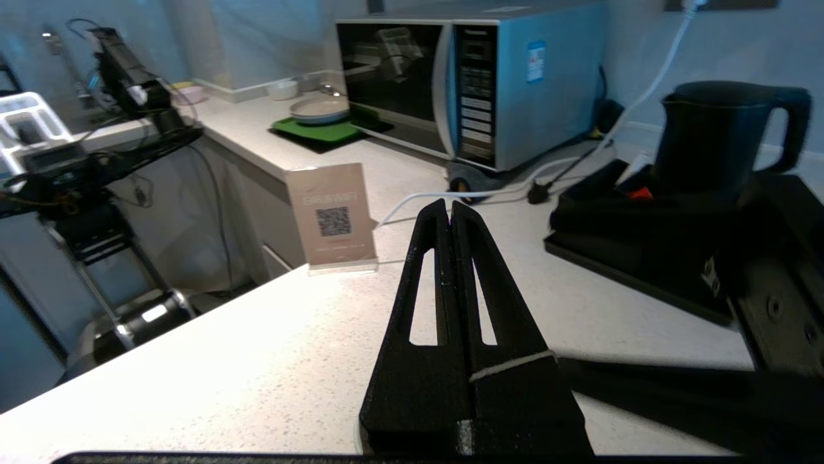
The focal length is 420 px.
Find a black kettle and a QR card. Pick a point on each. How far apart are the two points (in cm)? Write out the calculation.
Black kettle: at (708, 142), depth ~ 56.3 cm
QR card: at (331, 216), depth ~ 57.5 cm
Difference in the image plane ~ 52.3 cm
Depth difference = 57.5 - 56.3 = 1.2 cm
Distance = sqrt(difference in the image plane**2 + depth difference**2) = sqrt(52.3**2 + 1.2**2) = 52.3 cm
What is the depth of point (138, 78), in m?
1.245
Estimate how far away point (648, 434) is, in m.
0.370
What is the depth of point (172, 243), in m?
1.612
